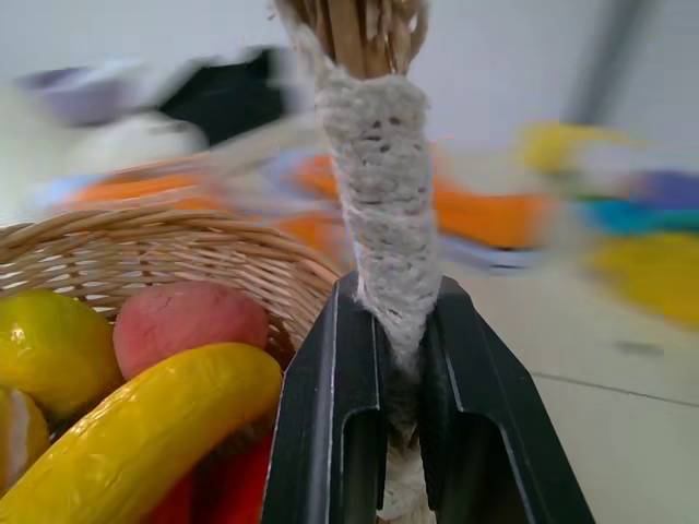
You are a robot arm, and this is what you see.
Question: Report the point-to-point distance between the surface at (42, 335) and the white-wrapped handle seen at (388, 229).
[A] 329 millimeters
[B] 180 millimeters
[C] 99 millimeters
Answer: B

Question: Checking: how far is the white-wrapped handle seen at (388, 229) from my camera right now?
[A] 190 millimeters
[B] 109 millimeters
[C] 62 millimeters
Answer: C

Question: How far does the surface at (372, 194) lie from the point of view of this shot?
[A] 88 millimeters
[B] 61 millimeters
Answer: B

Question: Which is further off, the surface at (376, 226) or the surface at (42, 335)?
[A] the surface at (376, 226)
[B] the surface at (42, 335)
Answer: B

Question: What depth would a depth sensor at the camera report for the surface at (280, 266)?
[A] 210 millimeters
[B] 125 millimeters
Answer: A

